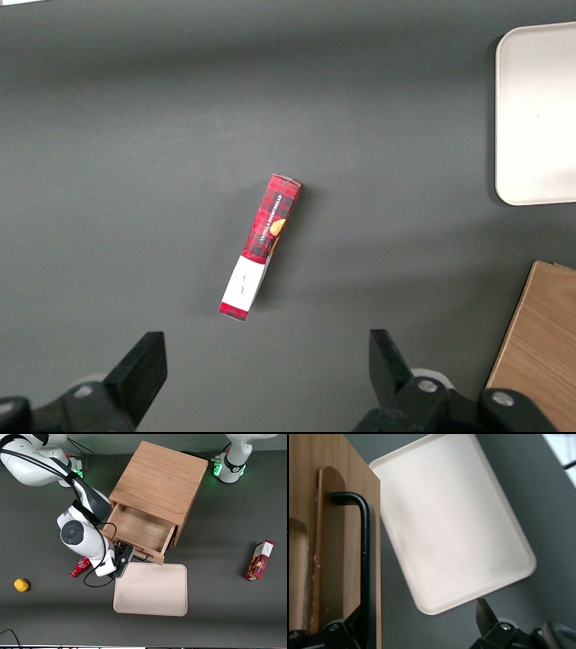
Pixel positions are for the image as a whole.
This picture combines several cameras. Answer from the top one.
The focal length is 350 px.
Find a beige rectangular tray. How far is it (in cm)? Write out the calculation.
Location: (541, 117)
Opposite edges: (535, 26), (535, 204)
Size in the image = 204 - 26 = 178 px
Real size ≈ 26.3 cm
Distance = focal length × real size / size in the image = 350 × 26.3 / 178 = 51.7 cm
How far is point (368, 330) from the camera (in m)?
0.592
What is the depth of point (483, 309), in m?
0.569
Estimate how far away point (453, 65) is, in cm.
52.2
